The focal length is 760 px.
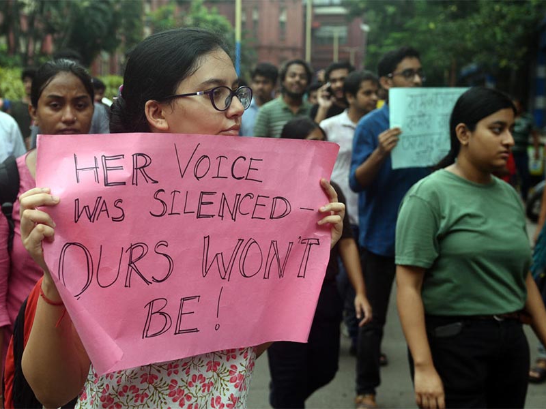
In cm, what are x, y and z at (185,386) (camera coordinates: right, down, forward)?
(-21, 44, 182)

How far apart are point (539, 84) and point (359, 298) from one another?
18.8 meters

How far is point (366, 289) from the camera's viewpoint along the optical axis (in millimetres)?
4678

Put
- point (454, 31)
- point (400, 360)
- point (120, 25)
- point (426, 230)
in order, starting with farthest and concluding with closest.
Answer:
point (120, 25), point (454, 31), point (400, 360), point (426, 230)

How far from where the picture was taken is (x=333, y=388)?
16.7ft

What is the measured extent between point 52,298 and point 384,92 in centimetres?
406

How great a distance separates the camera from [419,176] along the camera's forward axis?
472cm

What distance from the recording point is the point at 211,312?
6.01 feet

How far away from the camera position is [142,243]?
68.4 inches

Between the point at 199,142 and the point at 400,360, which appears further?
the point at 400,360

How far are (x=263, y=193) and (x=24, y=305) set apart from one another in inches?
31.3

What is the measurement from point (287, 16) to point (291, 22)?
0.72 m

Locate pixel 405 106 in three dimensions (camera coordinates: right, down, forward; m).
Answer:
(0.81, -0.60, 4.61)

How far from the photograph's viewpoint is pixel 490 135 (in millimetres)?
3083

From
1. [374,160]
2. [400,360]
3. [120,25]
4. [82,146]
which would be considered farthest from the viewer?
[120,25]

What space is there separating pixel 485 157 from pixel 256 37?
7422 centimetres

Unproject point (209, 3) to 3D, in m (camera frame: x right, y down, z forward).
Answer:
(-6.55, -20.85, 78.84)

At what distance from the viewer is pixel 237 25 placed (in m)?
13.1

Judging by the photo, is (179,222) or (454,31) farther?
(454,31)

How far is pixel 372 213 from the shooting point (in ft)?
15.4

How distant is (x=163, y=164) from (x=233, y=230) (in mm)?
242

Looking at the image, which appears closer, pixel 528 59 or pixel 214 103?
pixel 214 103

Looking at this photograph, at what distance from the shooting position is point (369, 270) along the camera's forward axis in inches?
184
